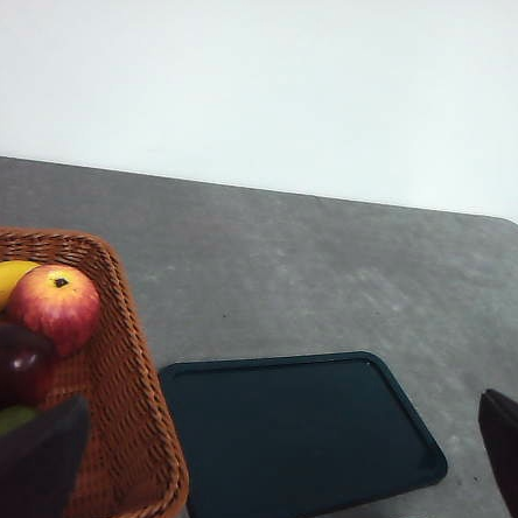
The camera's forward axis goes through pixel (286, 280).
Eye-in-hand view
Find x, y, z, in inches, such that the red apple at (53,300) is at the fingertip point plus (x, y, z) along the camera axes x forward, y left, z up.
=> (11.4, 7.2, 0.6)
